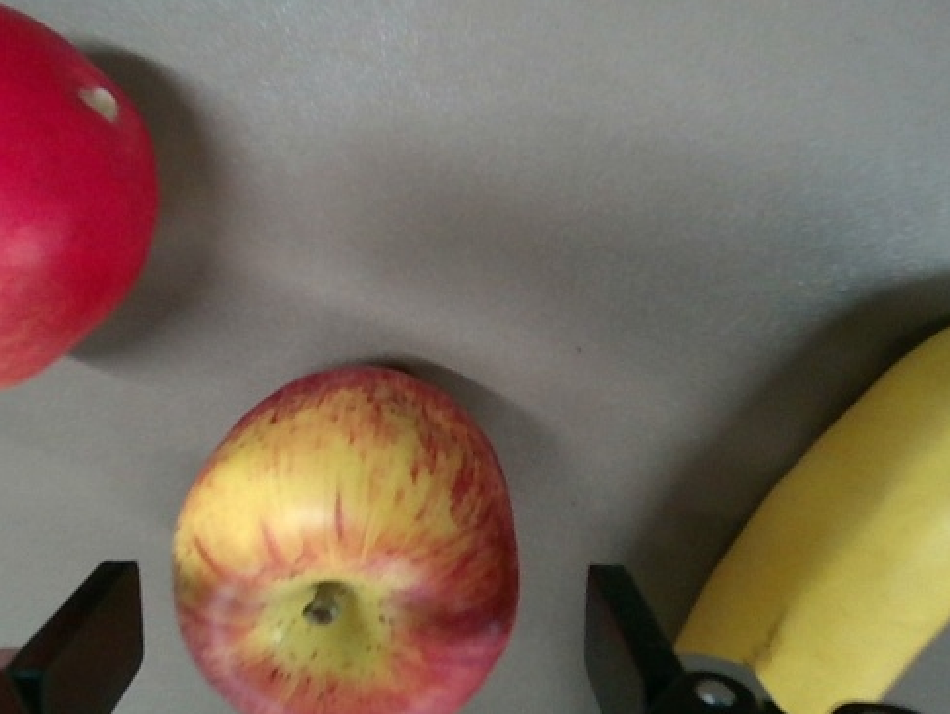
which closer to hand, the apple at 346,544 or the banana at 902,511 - The apple.
